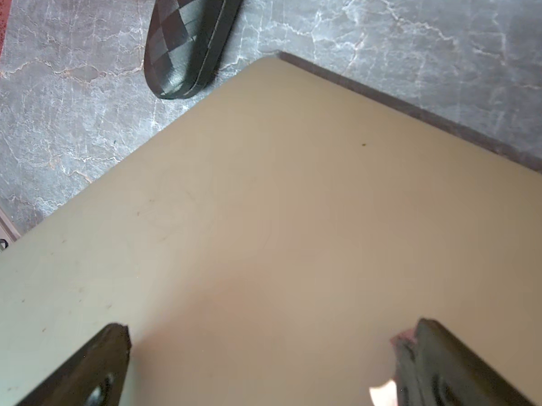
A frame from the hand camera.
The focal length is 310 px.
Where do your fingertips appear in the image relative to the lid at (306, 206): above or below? In the image, the fingertips are below the lid at (306, 206).
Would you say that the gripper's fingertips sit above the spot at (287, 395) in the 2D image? Yes.
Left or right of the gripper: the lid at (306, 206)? Right!
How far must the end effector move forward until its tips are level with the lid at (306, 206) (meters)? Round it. Something like 0.05 meters.
